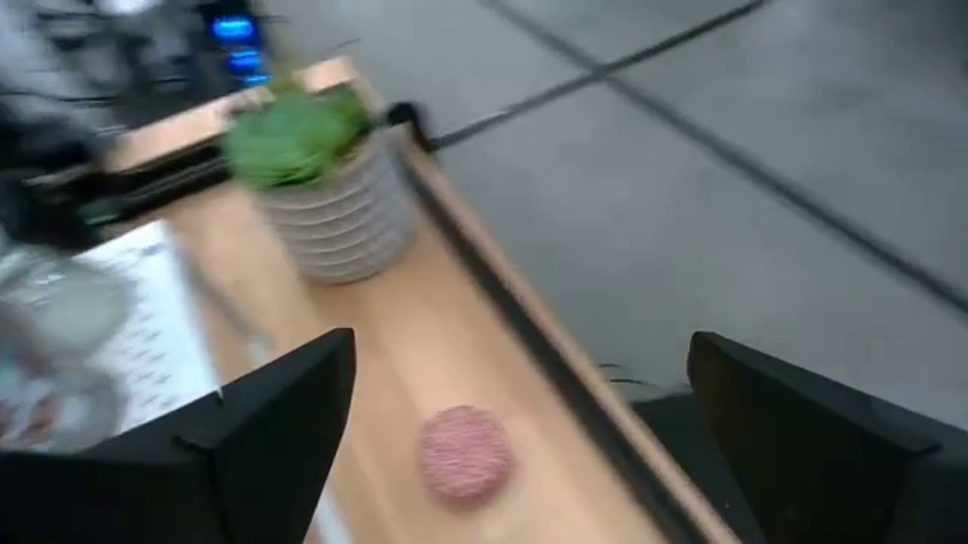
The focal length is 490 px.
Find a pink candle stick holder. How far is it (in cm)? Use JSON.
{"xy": [463, 451], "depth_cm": 33.5}
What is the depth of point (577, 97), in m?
2.112
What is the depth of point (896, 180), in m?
1.697
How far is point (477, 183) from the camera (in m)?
1.842
